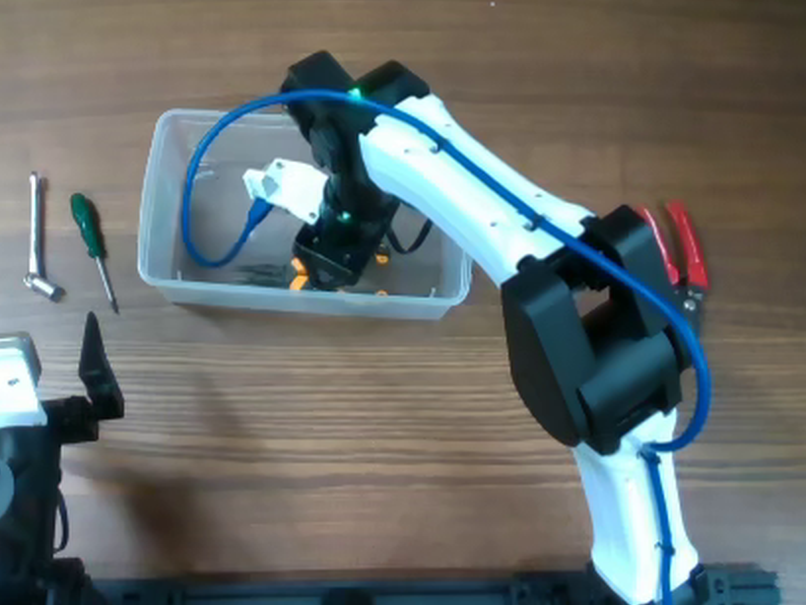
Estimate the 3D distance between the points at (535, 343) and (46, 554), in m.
0.382
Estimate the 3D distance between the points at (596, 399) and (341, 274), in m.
0.306
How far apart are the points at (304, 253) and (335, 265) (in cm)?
3.0
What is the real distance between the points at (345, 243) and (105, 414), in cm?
25.2
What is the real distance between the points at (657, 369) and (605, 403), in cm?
3.9
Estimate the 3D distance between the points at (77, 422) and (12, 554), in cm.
12.3
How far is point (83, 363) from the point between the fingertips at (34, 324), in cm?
8.4
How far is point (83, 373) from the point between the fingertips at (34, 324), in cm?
9.3
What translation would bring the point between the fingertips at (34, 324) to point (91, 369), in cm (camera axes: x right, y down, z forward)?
6.4, 3.2, -6.2
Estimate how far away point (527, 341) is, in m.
0.524
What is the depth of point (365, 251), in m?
0.800
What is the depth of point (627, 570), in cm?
65.4
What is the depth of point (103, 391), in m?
0.712
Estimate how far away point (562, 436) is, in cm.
56.0
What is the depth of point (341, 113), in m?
0.641
